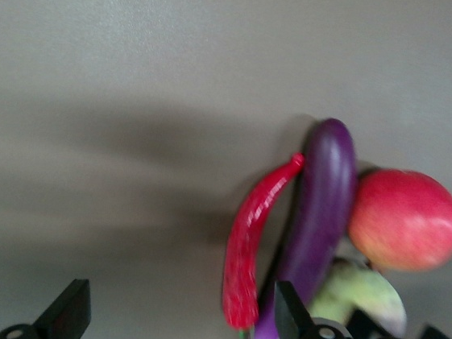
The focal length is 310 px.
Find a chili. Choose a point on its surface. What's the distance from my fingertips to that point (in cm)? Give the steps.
Where the fingertips would meet: pixel (183, 287), depth ~ 16.4 cm
Chili: pixel (253, 247), depth ~ 25.5 cm
Forward = object depth - fingertip depth = 25.5 - 16.4 = 9.1 cm
Right of the fingertips ~ 5.1 cm
Down from the fingertips ~ 0.2 cm
Total distance = sqrt(forward**2 + right**2 + down**2) = sqrt(9.1**2 + 5.1**2 + 0.2**2) = 10.4 cm
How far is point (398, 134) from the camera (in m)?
0.267
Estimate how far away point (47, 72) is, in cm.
20.4
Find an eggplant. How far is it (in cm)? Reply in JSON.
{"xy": [317, 223], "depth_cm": 24.0}
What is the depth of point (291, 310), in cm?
12.1
